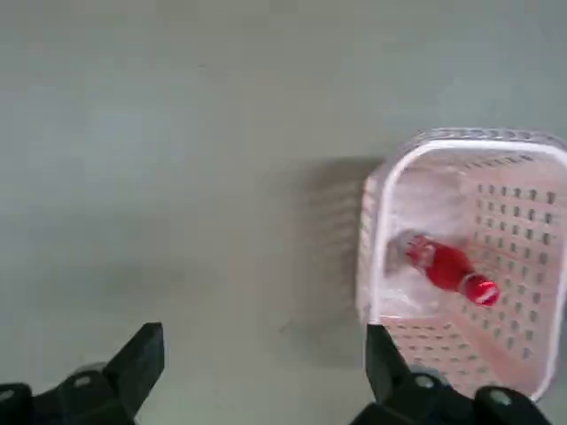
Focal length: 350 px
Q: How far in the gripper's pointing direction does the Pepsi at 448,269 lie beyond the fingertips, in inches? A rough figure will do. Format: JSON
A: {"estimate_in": 8}
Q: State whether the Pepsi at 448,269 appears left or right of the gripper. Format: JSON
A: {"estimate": "right"}
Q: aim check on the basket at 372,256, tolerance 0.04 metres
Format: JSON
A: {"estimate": false}
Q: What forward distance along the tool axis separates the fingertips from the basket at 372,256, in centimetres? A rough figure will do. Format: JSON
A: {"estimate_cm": 19}
